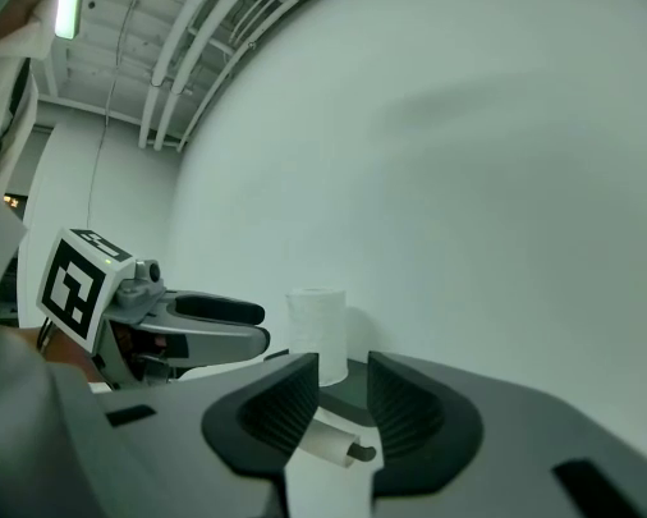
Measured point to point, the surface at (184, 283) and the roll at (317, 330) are 1028 millimeters apart.
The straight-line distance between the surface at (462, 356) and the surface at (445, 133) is 257 millimeters.
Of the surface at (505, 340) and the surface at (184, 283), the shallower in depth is the surface at (505, 340).
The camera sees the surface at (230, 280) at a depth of 508 millimeters.
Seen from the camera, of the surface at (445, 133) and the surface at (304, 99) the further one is the surface at (304, 99).
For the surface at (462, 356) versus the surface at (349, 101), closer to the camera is the surface at (462, 356).
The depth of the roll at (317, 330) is 193 millimeters.
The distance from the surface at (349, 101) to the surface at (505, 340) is 412 millimeters.
